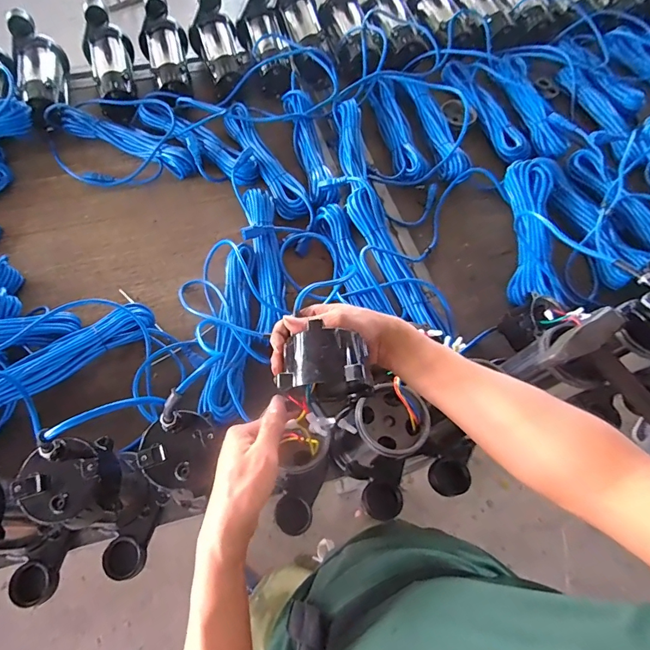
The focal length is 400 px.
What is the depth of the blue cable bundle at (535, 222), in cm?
80.6
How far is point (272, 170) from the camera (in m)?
0.871
